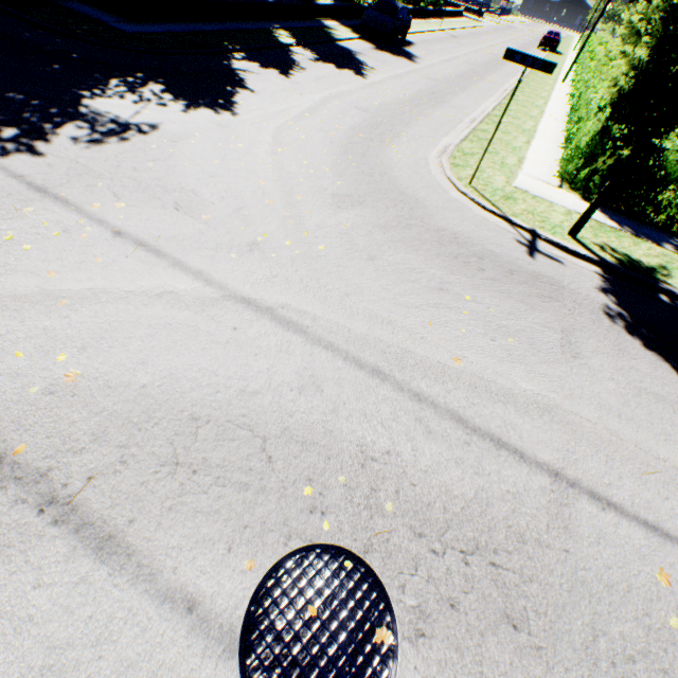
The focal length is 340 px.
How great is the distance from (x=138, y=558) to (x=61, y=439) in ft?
4.17

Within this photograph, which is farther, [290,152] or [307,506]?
[290,152]

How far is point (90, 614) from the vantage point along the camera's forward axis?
7.52 feet

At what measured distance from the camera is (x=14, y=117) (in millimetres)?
6359

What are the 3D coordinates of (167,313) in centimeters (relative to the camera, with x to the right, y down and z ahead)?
(-205, -31, 407)

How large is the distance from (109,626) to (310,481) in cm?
166

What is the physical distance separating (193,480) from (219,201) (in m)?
4.68

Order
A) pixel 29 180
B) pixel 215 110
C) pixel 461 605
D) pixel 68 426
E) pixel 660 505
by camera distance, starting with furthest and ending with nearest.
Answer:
pixel 215 110 → pixel 29 180 → pixel 660 505 → pixel 68 426 → pixel 461 605

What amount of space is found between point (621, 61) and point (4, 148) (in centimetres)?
1030

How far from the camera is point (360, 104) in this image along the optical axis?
11.2 metres

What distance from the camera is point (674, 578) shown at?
3.20m

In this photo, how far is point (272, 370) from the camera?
12.6 ft

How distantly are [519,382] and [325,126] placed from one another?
8.34 metres

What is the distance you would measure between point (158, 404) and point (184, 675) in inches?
81.1

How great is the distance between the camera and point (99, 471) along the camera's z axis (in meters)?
2.85

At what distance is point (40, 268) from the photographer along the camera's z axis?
4.14 m

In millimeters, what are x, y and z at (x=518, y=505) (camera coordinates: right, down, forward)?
(1790, 1663, 3379)

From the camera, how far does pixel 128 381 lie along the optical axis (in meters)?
3.41

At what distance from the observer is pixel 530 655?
263cm

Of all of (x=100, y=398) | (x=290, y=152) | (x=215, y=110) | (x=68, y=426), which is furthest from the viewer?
(x=215, y=110)

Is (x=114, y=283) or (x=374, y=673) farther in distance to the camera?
(x=114, y=283)

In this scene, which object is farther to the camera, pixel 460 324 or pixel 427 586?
pixel 460 324

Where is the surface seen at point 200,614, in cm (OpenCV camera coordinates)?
(-98, 195, 240)
